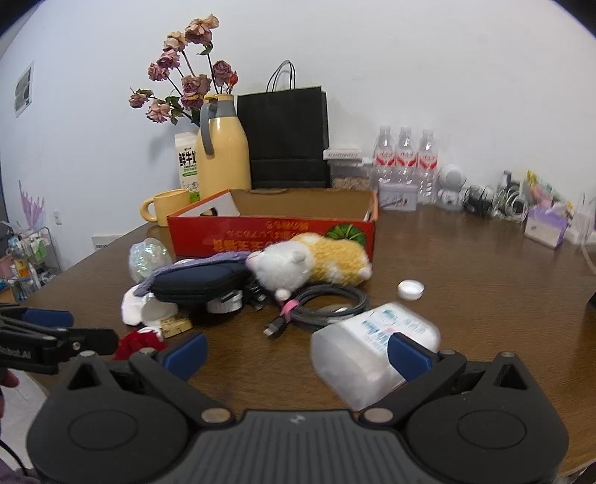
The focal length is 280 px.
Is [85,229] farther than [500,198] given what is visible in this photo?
Yes

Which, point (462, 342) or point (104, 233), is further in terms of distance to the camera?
point (104, 233)

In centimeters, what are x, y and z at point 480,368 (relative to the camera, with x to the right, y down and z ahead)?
(6.2, 3.4, 7.5)

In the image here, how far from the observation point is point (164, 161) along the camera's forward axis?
91.7 cm

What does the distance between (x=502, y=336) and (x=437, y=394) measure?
240mm

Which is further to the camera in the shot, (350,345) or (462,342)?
(462,342)

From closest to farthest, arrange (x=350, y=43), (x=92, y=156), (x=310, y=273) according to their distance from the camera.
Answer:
1. (x=310, y=273)
2. (x=350, y=43)
3. (x=92, y=156)

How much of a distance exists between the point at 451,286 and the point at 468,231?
29.1 cm

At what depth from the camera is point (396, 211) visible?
66.3 centimetres

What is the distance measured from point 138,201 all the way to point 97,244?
454 millimetres

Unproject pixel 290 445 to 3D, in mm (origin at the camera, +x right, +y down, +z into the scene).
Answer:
(-1, 35, 47)

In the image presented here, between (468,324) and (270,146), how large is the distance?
2.178ft

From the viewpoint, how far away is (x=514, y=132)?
59.1 cm

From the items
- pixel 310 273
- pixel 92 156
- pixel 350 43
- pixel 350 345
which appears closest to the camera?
pixel 350 345

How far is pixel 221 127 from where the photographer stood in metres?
0.588

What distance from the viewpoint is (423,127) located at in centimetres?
68.1

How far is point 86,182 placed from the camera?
1049 mm

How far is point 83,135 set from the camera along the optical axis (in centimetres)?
93.6

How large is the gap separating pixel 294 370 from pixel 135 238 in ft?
1.765

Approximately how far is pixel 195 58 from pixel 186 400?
1067 millimetres

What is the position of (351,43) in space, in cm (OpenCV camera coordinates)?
(15.9, -67.3, 60.9)

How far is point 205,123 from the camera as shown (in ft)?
1.766

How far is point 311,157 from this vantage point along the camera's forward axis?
0.693 metres
